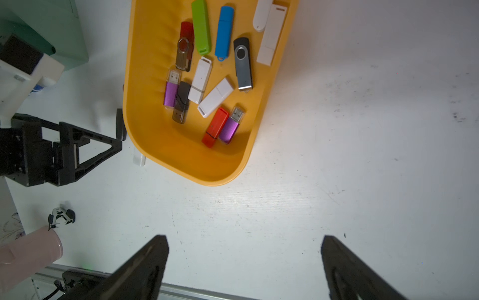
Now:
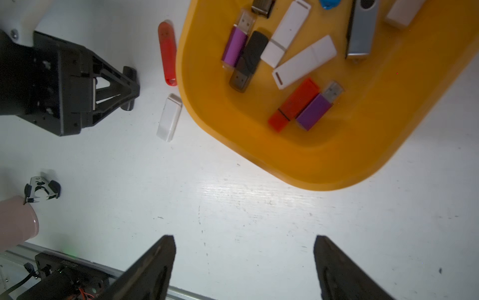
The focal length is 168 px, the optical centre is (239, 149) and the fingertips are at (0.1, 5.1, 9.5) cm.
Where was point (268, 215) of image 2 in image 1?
[219, 211]
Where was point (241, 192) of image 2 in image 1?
[198, 196]
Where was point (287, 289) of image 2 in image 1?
[245, 270]
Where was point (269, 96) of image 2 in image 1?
[199, 123]
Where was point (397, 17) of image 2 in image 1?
[262, 61]
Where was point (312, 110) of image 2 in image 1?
[227, 129]
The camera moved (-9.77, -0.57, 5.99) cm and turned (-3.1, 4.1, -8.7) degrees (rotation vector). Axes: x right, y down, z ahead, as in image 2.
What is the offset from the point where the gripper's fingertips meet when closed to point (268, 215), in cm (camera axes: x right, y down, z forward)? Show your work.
In image 1: (219, 211)
Lens distortion: small
With the camera's turn undone = (219, 211) rotated by (3.1, -4.1, 8.7) degrees = (199, 197)
Shift in x = 199 - 268 = -69 px
Pixels from centre = 199 - 239 = -40 px
Depth = (focal length * move right - pixels from centre * move ahead) / shift = (168 * (-9.77) - (-40) * 5.99) / (-69) = (-1641.36 - (-239.6)) / (-69) = -1401.76 / (-69) = 20.3 cm
Right of the camera ~ 3.5 cm
Down from the camera ~ 7.4 cm
Offset = (right, down, depth) - fingertips = (3.5, 7.4, 20.3) - (0.1, 5.1, 9.5) = (3.4, 2.3, 10.8) cm
Between the fingers? no
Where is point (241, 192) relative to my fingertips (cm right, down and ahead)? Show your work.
In image 1: (198, 196)
Lens distortion: small
With the camera's turn undone = (198, 196) rotated by (3.1, -4.1, 8.7) degrees = (180, 180)
Shift in x = 180 - 241 = -61 px
Pixels from centre = 180 - 239 = -59 px
Depth = (focal length * move right - pixels from centre * move ahead) / shift = (168 * (-9.77) - (-59) * 5.99) / (-61) = (-1641.36 - (-353.41)) / (-61) = -1287.95 / (-61) = 21.1 cm
Right of the camera ~ 0.3 cm
Down from the camera ~ 5.1 cm
Offset = (right, down, depth) - fingertips = (0.3, 5.1, 21.1) - (0.1, 5.1, 9.5) = (0.2, 0.0, 11.6) cm
Between the fingers? no
